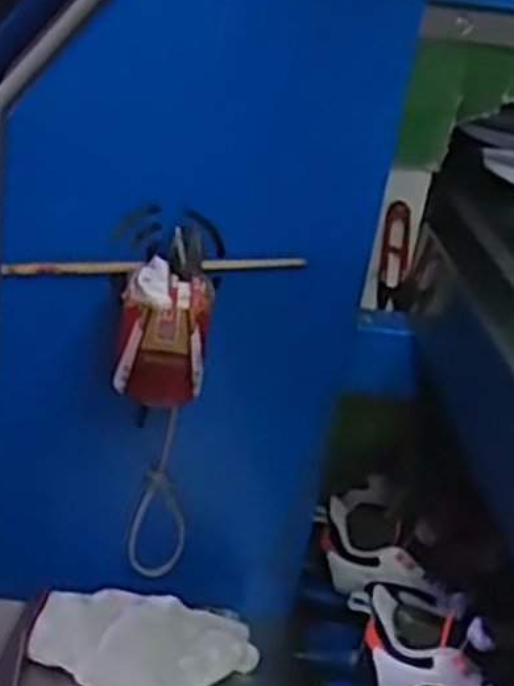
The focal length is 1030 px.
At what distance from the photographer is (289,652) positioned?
37.19 inches

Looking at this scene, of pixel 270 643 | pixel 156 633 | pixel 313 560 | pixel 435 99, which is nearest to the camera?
pixel 435 99

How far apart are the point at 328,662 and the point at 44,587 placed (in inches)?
10.36

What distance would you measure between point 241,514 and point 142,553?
100 millimetres

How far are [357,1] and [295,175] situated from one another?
0.26 m

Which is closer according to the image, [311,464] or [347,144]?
[311,464]

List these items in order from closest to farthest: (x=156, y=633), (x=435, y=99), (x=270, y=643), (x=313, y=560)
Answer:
1. (x=435, y=99)
2. (x=156, y=633)
3. (x=270, y=643)
4. (x=313, y=560)

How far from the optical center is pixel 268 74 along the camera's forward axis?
37.76 inches

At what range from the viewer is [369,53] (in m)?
0.85

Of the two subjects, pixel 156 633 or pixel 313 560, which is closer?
pixel 156 633

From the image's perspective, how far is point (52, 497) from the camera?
0.88 meters

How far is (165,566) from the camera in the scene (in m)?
0.89

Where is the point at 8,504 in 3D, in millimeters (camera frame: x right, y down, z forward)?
(-216, 141, 885)

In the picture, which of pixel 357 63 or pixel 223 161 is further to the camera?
pixel 223 161

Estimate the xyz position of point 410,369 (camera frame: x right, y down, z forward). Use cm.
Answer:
(11.8, 2.0, 81.3)

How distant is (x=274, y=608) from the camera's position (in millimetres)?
942

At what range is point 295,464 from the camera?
889 mm

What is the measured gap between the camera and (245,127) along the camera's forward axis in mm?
1040

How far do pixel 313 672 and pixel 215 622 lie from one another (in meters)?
0.12

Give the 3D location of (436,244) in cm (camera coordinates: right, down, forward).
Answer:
(13.7, -7.6, 80.5)

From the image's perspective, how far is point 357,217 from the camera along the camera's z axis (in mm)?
1036

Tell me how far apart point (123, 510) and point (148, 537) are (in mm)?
33

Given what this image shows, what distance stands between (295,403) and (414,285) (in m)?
0.14
